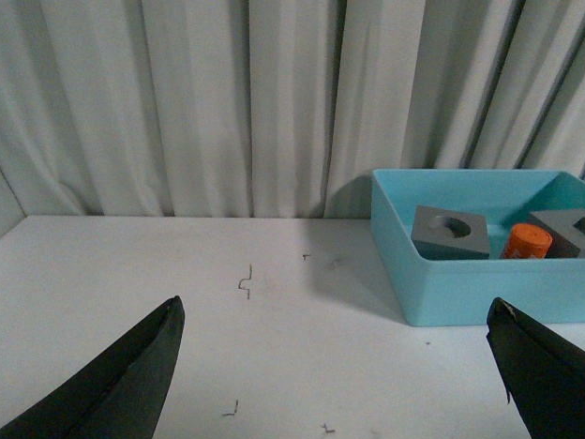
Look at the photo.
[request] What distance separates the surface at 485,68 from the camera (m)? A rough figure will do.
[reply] The depth is 0.51 meters.
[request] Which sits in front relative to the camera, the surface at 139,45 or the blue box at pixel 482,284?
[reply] The blue box at pixel 482,284 is closest.
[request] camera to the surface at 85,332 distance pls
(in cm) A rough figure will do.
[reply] Approximately 43 centimeters.
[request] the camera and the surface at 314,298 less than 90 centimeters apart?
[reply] Yes
